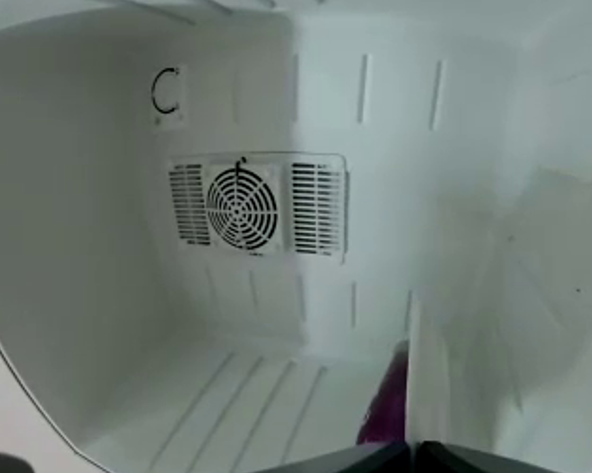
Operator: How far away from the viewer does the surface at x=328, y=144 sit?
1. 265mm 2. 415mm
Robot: 1. 265mm
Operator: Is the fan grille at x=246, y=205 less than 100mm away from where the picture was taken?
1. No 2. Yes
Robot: 1. No
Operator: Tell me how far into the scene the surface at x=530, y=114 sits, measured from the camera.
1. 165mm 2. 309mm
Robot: 1. 165mm
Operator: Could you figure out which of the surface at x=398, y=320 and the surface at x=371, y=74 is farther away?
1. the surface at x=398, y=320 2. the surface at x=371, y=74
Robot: 1. the surface at x=398, y=320
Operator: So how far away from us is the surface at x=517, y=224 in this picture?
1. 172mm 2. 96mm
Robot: 1. 172mm
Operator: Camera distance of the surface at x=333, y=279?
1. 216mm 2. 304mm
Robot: 2. 304mm
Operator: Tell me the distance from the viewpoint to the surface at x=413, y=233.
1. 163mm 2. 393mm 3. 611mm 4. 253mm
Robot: 4. 253mm
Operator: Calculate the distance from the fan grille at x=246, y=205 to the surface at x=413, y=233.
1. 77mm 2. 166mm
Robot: 2. 166mm
